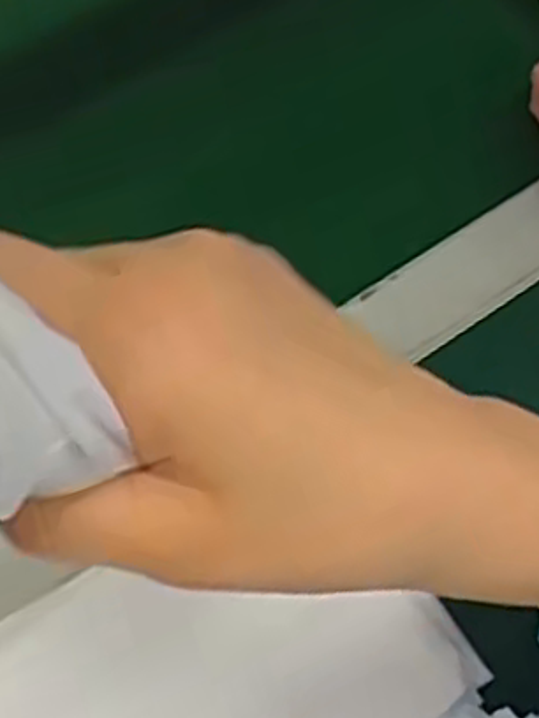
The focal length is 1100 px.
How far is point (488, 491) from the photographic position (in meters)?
0.234

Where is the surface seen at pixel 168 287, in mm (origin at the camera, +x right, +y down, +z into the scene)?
(-19, -14, 217)

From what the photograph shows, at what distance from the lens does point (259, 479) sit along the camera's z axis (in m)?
0.219

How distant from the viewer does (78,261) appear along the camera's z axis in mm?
222

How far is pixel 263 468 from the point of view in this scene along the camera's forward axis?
218 mm

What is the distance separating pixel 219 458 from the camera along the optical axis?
0.714ft

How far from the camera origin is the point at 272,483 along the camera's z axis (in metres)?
0.218

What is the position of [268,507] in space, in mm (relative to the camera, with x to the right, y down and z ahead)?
(0, 30, 220)

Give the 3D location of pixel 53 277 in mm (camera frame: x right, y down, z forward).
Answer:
(-42, -16, 219)

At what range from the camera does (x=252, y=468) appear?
0.714 ft

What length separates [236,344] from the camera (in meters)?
0.216

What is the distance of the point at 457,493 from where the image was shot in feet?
0.752

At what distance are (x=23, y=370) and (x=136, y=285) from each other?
3.6 centimetres
